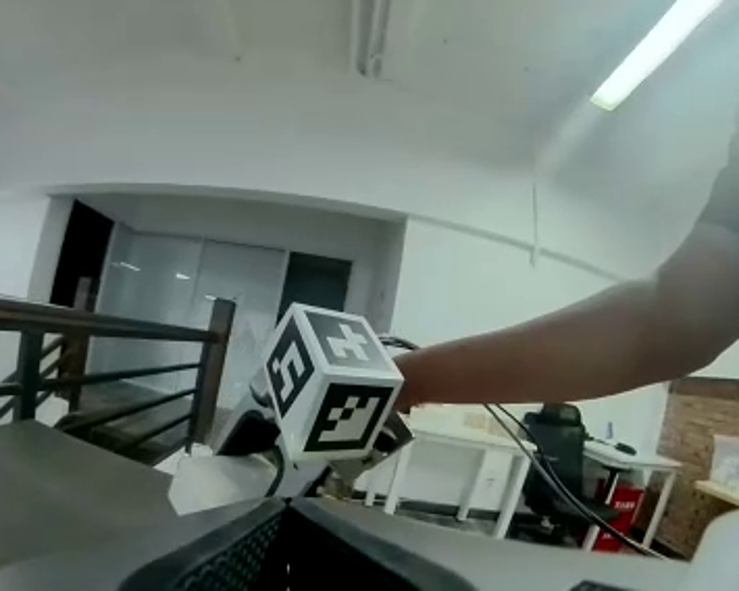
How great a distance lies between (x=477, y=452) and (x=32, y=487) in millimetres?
2547

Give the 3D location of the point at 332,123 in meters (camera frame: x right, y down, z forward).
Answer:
(-0.254, -1.422, 2.495)

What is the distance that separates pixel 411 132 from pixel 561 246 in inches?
59.86

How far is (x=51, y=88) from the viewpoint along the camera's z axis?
7.096 ft

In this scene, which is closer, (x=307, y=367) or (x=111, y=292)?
(x=307, y=367)

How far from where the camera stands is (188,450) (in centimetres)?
178.3

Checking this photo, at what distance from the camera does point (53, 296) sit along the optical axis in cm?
261.3

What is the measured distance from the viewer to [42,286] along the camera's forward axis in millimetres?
2337

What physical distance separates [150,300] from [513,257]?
179.75 inches

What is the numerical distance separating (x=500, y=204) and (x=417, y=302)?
1065 millimetres

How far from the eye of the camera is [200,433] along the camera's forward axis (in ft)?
6.443

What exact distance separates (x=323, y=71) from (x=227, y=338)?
2.466 meters

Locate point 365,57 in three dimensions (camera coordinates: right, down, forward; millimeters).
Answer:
(59, -2009, 2434)

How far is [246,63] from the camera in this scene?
2.505 m

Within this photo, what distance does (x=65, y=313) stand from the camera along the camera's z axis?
0.674m

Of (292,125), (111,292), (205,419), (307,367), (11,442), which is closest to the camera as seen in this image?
(307,367)

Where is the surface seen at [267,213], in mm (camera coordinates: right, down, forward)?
(-1336, -1149, 4108)

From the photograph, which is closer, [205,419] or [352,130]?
[205,419]

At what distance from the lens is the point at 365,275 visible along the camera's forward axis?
4281 millimetres

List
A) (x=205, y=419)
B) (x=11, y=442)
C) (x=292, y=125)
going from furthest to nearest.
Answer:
(x=292, y=125) > (x=205, y=419) > (x=11, y=442)

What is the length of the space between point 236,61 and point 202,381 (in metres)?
2.908

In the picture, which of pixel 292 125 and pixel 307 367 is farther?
pixel 292 125

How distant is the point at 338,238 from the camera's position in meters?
4.248
